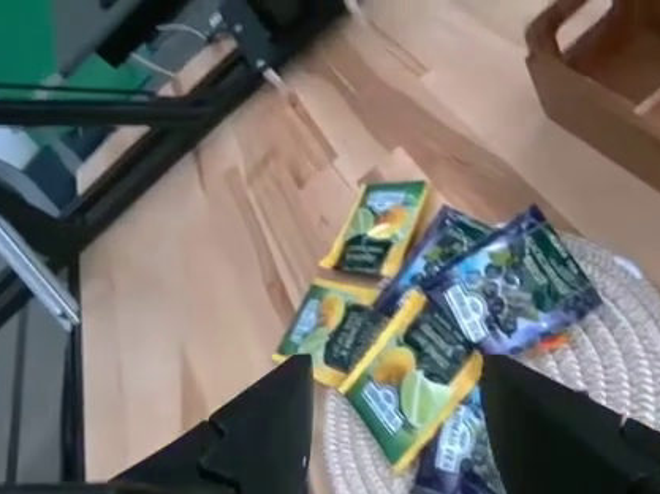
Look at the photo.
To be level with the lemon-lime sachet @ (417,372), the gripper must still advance 148 mm.
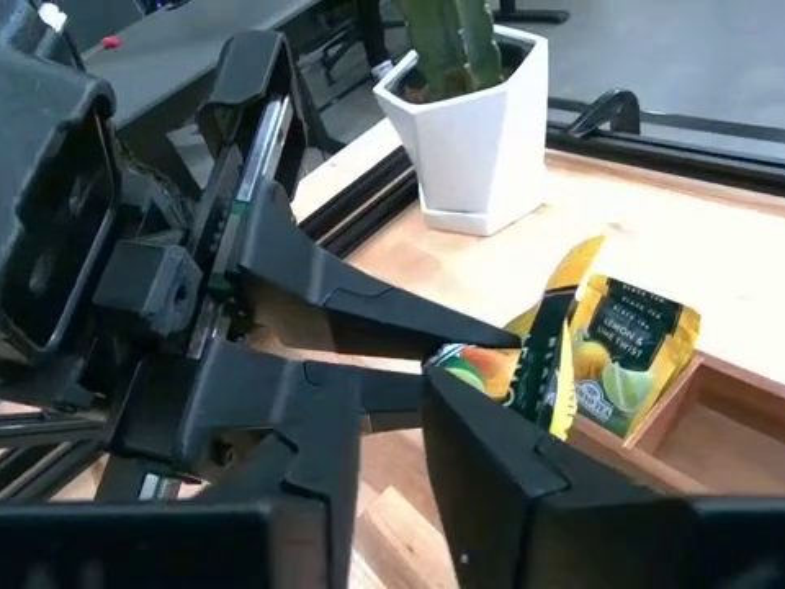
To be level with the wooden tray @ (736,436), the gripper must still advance 150 mm.
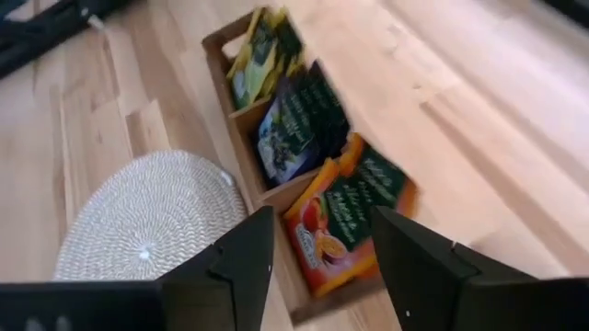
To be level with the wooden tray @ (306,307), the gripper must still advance 22 mm.
